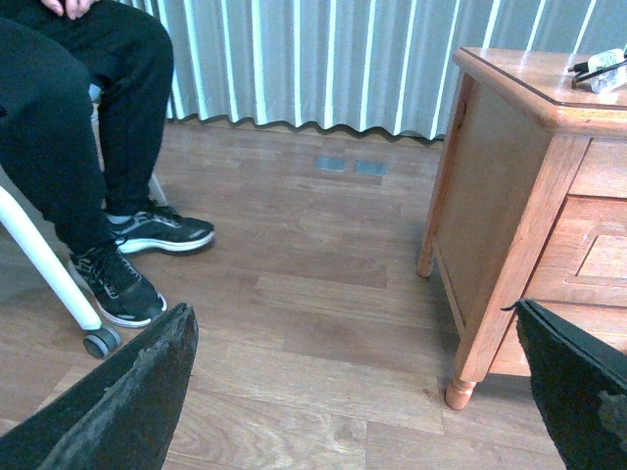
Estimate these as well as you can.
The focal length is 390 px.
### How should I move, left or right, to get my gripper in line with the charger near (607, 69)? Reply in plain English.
To reach the charger near (607, 69), the hand has to go right.

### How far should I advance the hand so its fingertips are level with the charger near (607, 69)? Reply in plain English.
The forward distance from the fingertips along the approach axis to the charger near (607, 69) is 0.344 metres.

